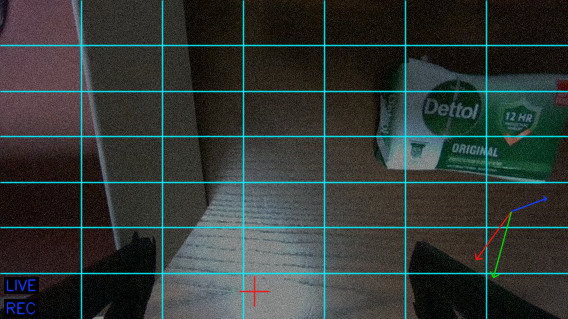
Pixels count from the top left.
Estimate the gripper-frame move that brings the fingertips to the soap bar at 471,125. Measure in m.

0.092 right, 0.028 up, 0.062 forward

